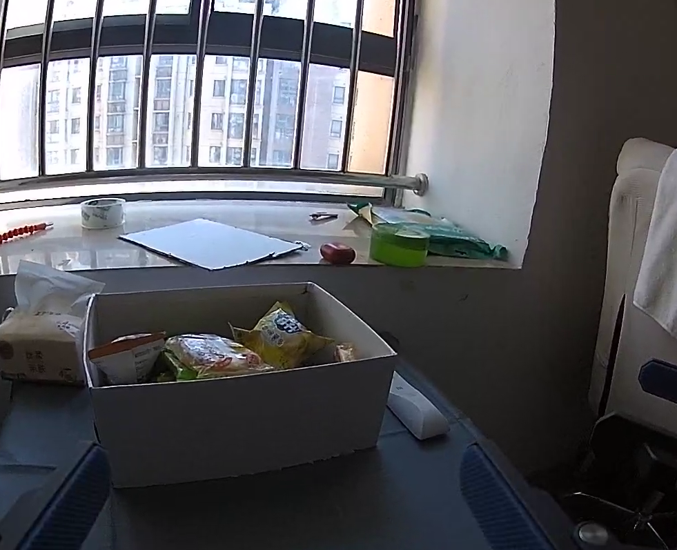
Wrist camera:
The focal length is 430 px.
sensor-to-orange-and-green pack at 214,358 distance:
38.9cm
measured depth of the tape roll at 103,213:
74.5cm
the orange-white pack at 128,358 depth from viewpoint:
37.2cm
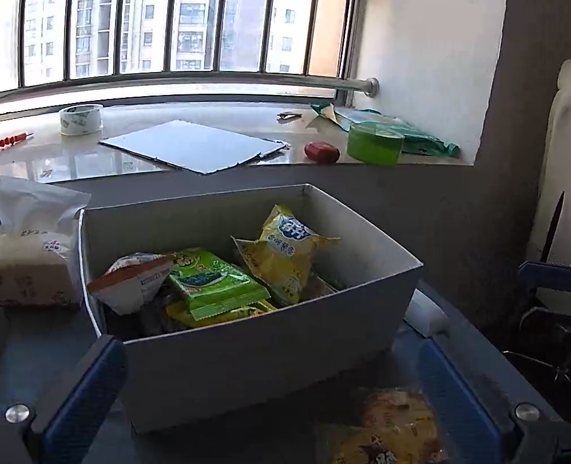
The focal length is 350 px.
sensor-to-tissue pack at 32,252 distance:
32.3cm
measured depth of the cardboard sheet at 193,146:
54.8cm
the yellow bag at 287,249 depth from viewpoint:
36.7cm
